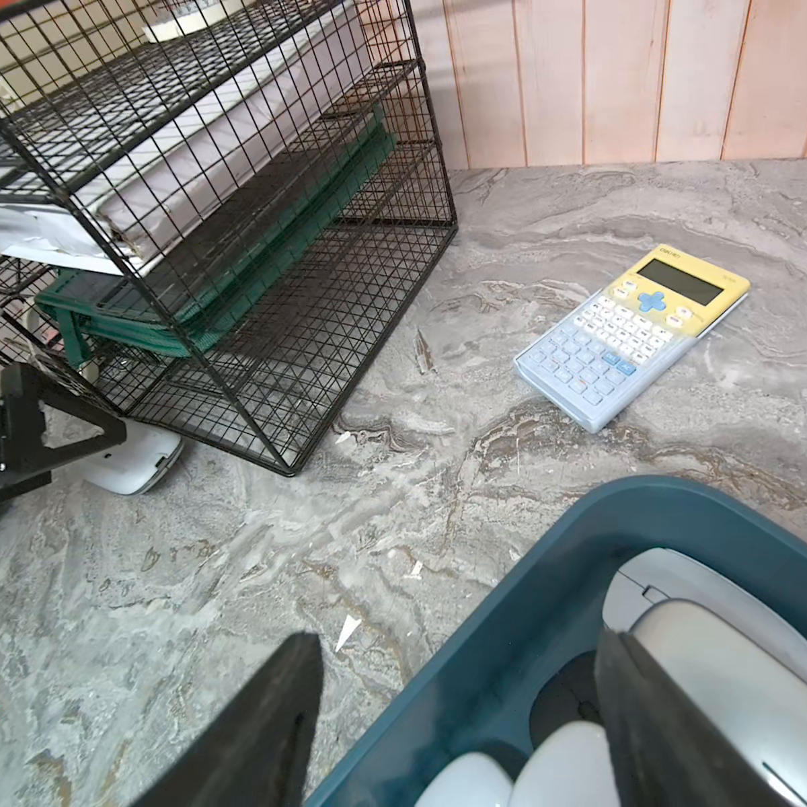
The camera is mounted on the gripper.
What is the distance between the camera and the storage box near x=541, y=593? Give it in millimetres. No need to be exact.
211 millimetres
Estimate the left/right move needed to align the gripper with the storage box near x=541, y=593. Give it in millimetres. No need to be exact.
35 millimetres right
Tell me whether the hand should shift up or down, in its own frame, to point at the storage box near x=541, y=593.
down
